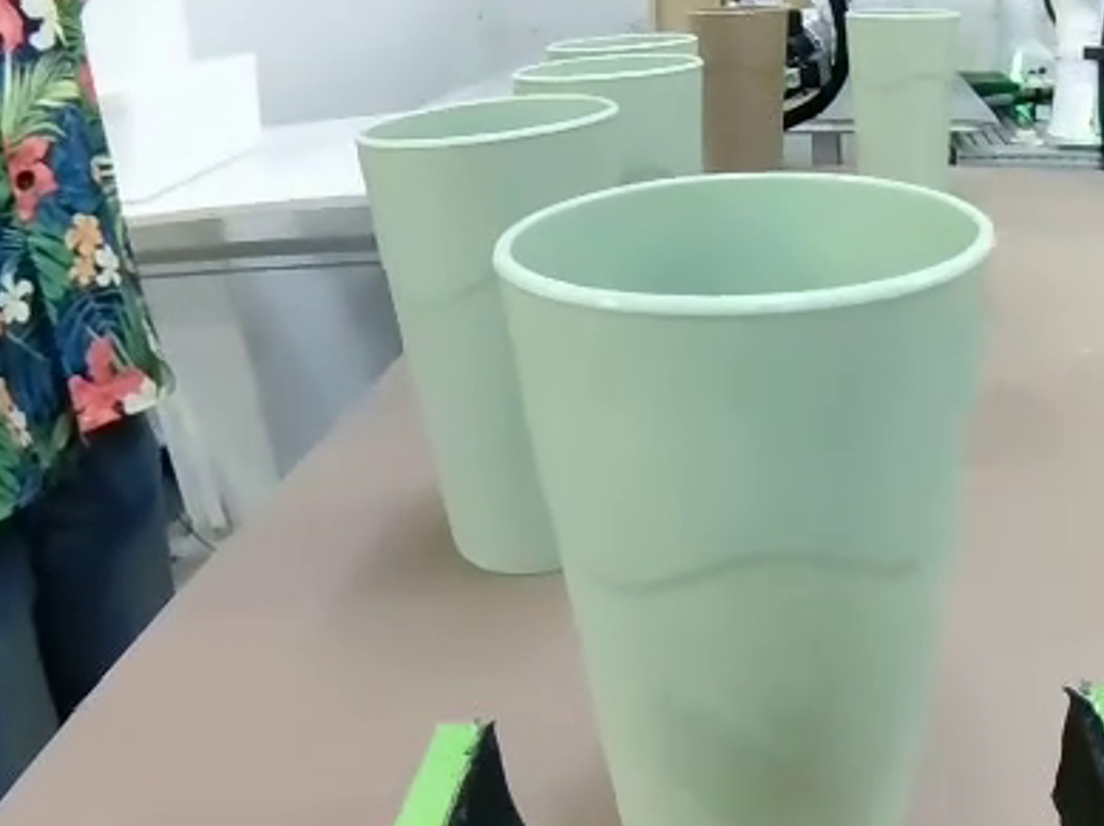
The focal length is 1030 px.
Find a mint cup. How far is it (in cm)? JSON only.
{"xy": [747, 347], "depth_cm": 14.8}
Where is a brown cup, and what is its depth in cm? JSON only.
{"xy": [742, 38], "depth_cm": 81.0}
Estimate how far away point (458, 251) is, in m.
0.311
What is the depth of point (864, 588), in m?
0.176
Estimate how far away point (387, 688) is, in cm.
32.0
